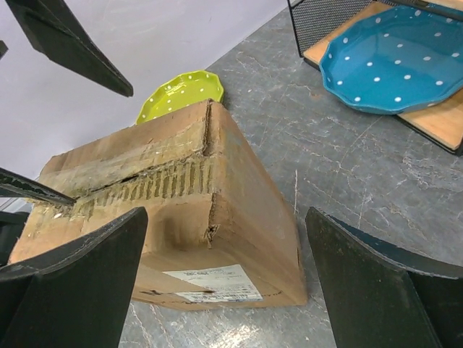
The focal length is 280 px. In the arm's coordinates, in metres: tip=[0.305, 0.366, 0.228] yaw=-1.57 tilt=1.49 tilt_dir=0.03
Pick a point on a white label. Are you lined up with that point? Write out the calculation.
White label: at (230, 284)
Where the gripper would land, going straight down: (233, 222)
Gap right in the image ≈ -0.036 m
Gap up in the image ≈ -0.011 m
Image right, in the arm's axes = (cos(yaw), sin(yaw)) = (cos(-1.57), sin(-1.57)) = (0.001, -1.000)
Image up, in the arm's axes = (-sin(yaw), cos(yaw)) = (1.000, 0.001)
Move = gap right * image right + gap up * image up = -0.036 * (0.001, -1.000) + (-0.011) * (1.000, 0.001) = (-0.011, 0.036) m
Goal = tip + move = (0.305, 0.366) + (-0.011, 0.036) = (0.294, 0.402) m
Distance to move = sqrt((-0.011)^2 + 0.036^2) = 0.038 m
Lined up (within 0.02 m)? 0.038 >= 0.02, so no
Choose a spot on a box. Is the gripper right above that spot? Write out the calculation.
Box: at (221, 248)
Where the gripper would land, going straight down: (233, 222)
Gap right in the image ≈ -0.008 m
Gap up in the image ≈ -0.013 m
Image right, in the arm's axes = (cos(yaw), sin(yaw)) = (cos(-1.57), sin(-1.57)) = (0.001, -1.000)
Image up, in the arm's axes = (-sin(yaw), cos(yaw)) = (1.000, 0.001)
Move = gap right * image right + gap up * image up = -0.008 * (0.001, -1.000) + (-0.013) * (1.000, 0.001) = (-0.013, 0.008) m
Goal = tip + move = (0.305, 0.366) + (-0.013, 0.008) = (0.292, 0.374) m
Distance to move = sqrt((-0.013)^2 + 0.008^2) = 0.015 m
Lined up (within 0.02 m)? 0.015 < 0.02, so yes
